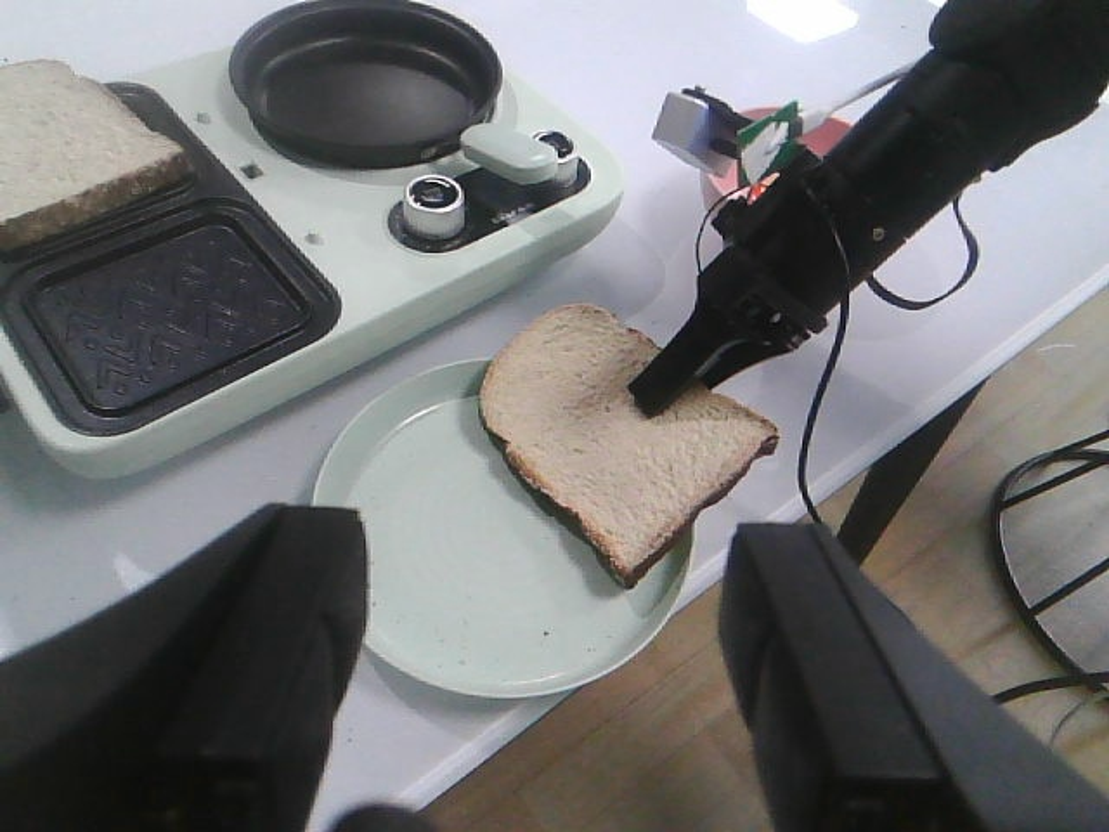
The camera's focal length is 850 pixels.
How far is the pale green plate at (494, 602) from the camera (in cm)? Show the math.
Actual size ≈ 17.4 cm
Opposite edges: (343, 433), (616, 666)
Size in the image = sqrt((616 - 343)^2 + (666 - 433)^2) = 359 px
Distance = focal length * actual size / size in the image = 850 * 17.4 / 359 = 41.2 cm
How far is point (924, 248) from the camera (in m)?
0.60
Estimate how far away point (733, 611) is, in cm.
10.9
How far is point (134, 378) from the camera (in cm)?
39.5
